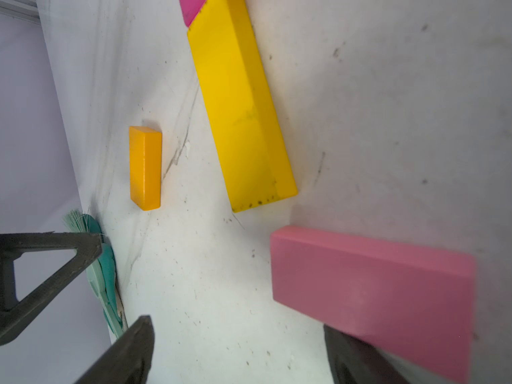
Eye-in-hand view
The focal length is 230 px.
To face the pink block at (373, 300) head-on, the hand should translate 0.042 m to the right and 0.028 m up.
